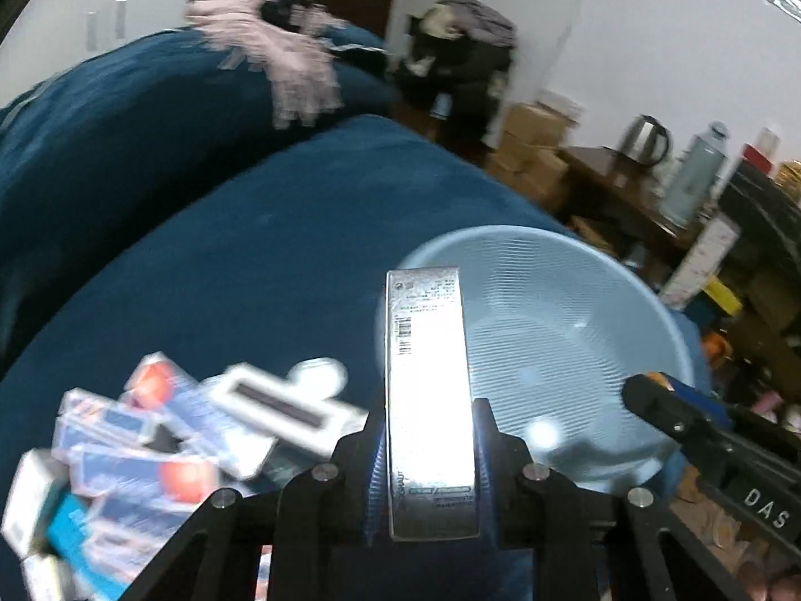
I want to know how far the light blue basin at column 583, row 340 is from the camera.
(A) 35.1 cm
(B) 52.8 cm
(A) 35.1 cm
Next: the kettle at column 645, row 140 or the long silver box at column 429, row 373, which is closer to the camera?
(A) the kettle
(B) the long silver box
(B) the long silver box
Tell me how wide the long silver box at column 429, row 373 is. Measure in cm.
2.8 cm
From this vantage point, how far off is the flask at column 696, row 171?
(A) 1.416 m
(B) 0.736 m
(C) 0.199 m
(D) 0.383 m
(B) 0.736 m
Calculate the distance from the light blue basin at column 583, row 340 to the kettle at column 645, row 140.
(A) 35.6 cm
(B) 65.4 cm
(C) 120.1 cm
(C) 120.1 cm
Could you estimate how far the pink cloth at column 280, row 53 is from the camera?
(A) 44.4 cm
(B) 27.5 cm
(A) 44.4 cm
